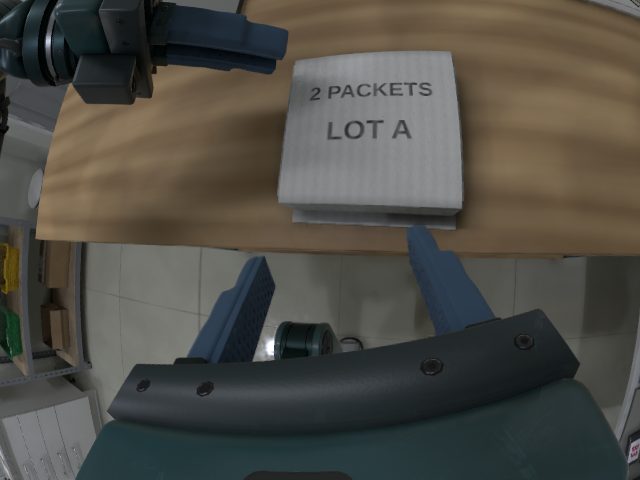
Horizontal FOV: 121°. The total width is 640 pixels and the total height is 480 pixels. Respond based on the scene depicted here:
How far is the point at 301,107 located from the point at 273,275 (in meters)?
0.94

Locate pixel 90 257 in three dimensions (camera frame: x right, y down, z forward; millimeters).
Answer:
(-1417, 108, 1503)

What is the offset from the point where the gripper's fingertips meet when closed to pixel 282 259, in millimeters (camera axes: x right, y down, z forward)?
(-146, 62, 950)

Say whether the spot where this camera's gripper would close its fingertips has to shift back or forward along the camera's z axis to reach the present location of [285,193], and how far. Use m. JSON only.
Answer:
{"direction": "forward", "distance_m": 0.050}

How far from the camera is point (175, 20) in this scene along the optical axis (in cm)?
12.7

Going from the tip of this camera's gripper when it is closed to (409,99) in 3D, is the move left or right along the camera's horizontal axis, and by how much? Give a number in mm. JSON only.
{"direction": "right", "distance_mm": 51}

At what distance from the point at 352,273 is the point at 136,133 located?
82.5 cm

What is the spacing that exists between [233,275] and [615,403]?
1.65 metres

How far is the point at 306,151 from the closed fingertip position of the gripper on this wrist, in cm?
8.7

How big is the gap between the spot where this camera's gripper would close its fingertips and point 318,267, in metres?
0.91

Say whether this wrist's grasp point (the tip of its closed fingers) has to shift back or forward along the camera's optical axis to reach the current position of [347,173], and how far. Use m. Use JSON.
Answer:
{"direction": "forward", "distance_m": 0.038}

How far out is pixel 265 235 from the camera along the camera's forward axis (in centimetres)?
23.8

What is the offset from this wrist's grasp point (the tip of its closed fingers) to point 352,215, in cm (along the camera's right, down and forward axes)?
(1.4, -2.7, 6.3)

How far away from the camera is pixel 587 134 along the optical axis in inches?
6.48

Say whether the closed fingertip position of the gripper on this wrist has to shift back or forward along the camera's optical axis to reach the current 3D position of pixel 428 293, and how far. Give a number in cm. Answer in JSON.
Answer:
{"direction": "back", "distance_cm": 4.4}

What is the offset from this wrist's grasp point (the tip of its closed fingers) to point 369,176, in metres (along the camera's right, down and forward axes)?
(0.022, -0.049, 0.034)

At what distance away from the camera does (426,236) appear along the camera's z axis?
12.8cm

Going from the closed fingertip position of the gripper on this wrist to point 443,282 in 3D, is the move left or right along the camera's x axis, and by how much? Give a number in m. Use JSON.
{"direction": "right", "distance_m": 0.033}

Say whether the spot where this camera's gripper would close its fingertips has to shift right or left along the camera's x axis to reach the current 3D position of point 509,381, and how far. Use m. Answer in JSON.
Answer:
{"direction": "right", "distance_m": 0.026}

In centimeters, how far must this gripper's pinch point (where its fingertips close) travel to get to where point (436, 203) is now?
7.2
